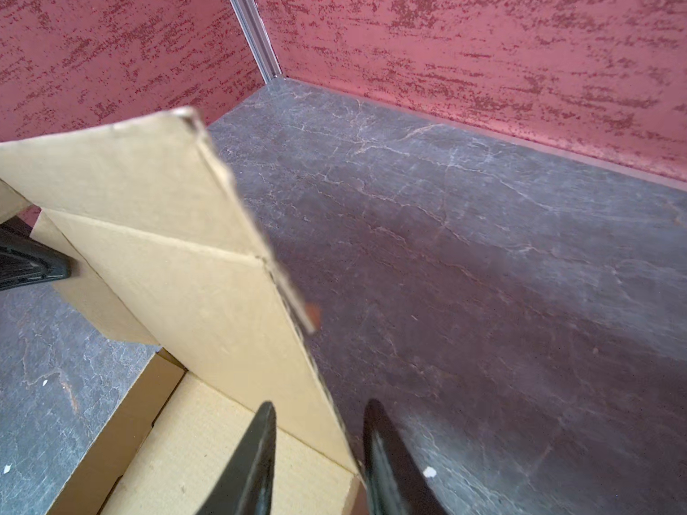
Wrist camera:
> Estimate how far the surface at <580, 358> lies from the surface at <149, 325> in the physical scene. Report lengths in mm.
303 millimetres.
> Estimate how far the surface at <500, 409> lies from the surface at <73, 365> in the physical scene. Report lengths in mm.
437 millimetres.
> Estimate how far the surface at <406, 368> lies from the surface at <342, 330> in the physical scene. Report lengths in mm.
60 millimetres.
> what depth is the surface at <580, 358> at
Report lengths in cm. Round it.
22 centimetres.
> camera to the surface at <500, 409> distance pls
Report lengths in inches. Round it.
8 inches.
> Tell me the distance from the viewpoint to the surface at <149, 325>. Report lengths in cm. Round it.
22 centimetres.
